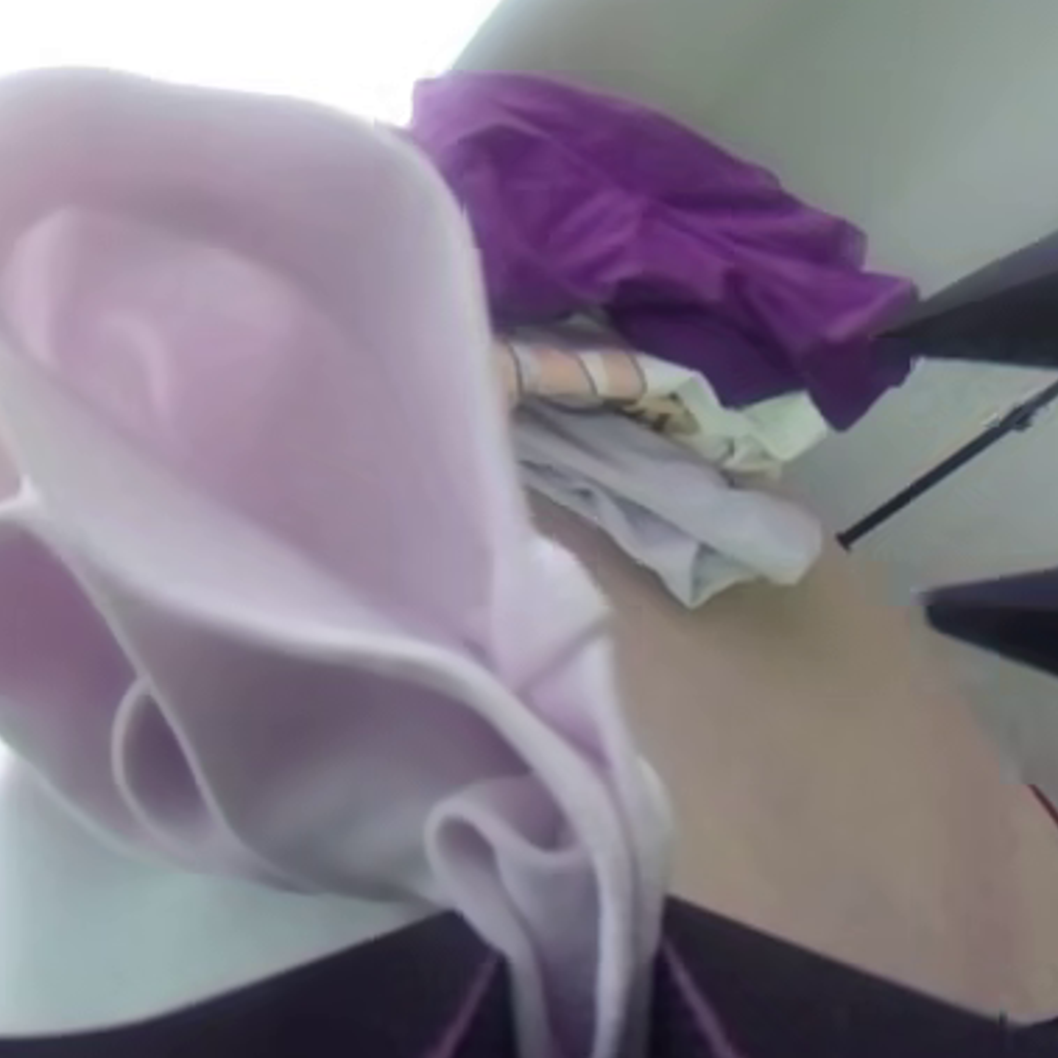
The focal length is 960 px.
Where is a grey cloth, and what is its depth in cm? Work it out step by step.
Location: (710, 531)
Opposite edges: (630, 554), (685, 447)
Apparent span = √((685 − 630)² + (554 − 447)²) = 120 px
True span ≈ 5.9 cm
Depth = focal length × true span ÷ apparent span = 960 × 5.9 ÷ 120 = 47.2 cm
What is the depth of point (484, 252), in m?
0.377
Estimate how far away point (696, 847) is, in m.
0.420
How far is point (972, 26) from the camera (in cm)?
124.9
